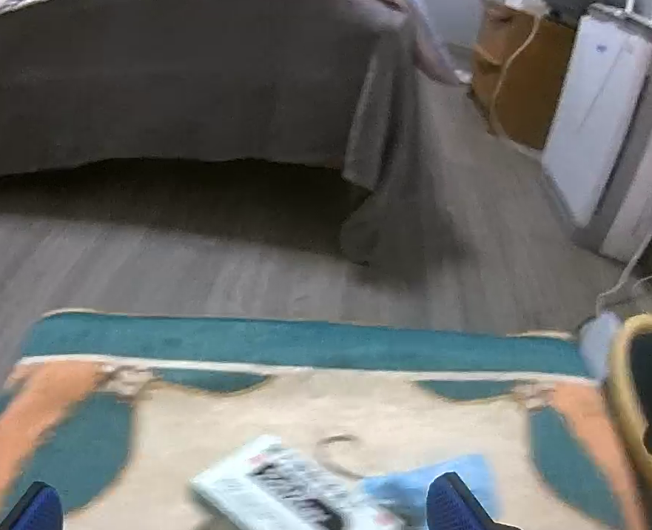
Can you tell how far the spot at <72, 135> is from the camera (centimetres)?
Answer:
79.8 cm
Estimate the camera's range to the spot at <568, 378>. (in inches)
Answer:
14.3 in
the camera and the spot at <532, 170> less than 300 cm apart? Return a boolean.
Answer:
true
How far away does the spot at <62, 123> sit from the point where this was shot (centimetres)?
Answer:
78.2 cm
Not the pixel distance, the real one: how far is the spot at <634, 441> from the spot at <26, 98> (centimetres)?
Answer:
109.1 cm
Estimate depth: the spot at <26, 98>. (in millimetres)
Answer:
751 mm
